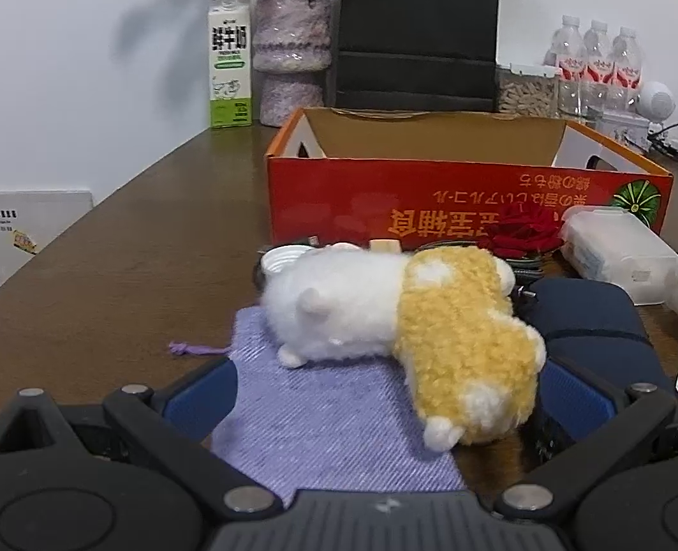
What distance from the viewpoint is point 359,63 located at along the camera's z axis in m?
0.694

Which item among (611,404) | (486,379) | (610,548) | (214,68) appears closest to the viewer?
(610,548)

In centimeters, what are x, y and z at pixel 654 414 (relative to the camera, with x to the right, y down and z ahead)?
(6.1, 2.9, 7.7)

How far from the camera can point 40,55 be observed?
82.2 cm

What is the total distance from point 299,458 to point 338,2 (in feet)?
2.482

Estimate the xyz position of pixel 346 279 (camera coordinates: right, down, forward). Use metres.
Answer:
(0.003, 0.002, 0.215)

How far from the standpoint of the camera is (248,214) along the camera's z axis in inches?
16.58

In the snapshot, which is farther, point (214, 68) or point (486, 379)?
point (214, 68)

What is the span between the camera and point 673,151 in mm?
678

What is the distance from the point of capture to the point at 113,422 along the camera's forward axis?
0.086m

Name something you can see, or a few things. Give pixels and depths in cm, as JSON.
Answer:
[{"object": "red flower", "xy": [525, 230], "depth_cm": 28.2}, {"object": "dark blue case", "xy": [592, 326], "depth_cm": 21.5}, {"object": "red box", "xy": [458, 205], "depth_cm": 32.9}, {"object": "purple pouch", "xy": [324, 428], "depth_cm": 19.9}, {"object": "plush toy", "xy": [413, 326], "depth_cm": 19.8}]

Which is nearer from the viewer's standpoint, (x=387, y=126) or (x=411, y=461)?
(x=411, y=461)

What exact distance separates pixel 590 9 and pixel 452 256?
0.784 m

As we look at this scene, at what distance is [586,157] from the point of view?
46.1 cm

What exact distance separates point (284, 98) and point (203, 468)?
29.08 inches

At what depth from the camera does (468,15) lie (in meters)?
0.635

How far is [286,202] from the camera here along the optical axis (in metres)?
0.332

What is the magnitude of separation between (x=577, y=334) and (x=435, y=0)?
618mm
